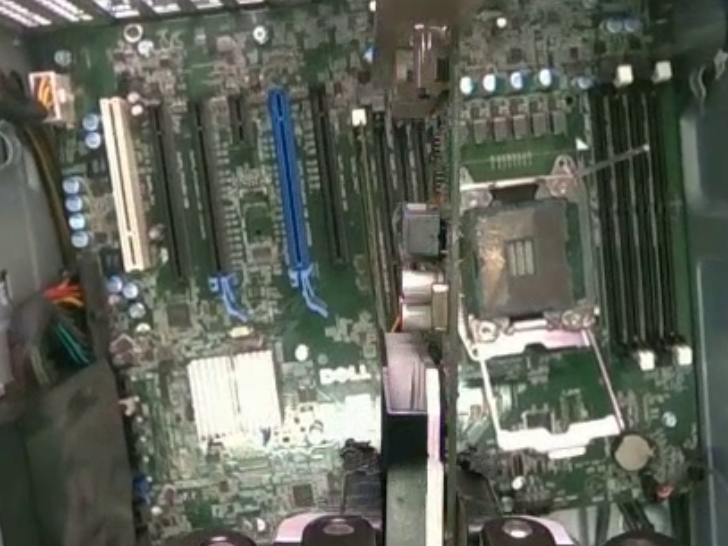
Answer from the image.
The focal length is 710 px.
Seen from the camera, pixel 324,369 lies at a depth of 15 inches.
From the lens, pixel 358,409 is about 15 inches away.
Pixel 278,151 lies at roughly 14 inches from the camera.
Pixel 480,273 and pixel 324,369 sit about 4 inches from each other.
